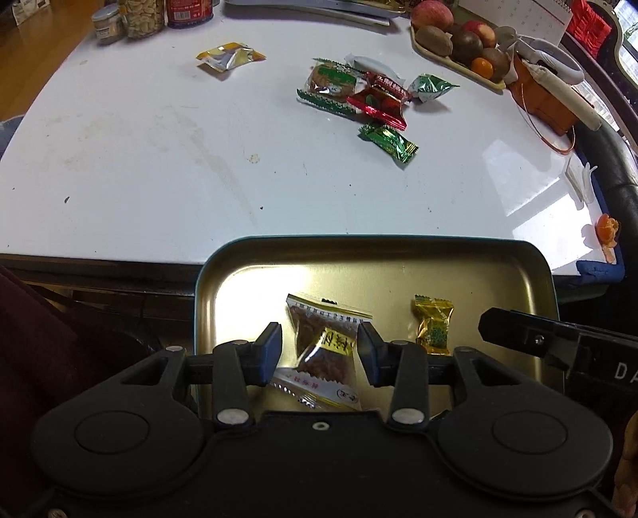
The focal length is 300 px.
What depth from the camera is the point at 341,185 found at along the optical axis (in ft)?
0.845

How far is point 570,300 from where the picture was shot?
0.343m

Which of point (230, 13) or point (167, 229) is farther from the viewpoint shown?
point (230, 13)

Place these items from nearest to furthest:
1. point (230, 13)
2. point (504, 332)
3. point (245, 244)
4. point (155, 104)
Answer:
point (504, 332) → point (245, 244) → point (155, 104) → point (230, 13)

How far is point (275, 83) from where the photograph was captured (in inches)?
11.38

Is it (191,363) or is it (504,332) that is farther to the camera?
(504,332)

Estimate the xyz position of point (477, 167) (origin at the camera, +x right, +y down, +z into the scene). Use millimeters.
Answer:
(185, -110, 308)

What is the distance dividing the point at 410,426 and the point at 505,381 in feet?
0.130

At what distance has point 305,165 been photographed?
0.257m

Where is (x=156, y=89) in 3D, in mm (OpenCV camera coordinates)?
(-190, -195, 259)

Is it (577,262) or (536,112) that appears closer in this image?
(577,262)

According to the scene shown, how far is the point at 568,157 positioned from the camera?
0.396m

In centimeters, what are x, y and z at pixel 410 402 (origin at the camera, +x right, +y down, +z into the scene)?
(2.2, 3.5, 6.5)

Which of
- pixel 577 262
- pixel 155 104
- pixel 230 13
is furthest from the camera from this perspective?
pixel 230 13

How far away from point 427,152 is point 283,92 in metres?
0.170

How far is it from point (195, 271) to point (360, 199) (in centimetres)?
15.1

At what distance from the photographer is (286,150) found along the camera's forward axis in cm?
25.9

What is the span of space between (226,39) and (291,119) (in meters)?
0.193

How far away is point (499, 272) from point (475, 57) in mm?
392

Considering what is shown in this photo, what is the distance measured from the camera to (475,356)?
0.089 meters

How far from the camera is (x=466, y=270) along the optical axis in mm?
245

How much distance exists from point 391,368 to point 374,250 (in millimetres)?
134

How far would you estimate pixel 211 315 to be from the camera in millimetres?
194
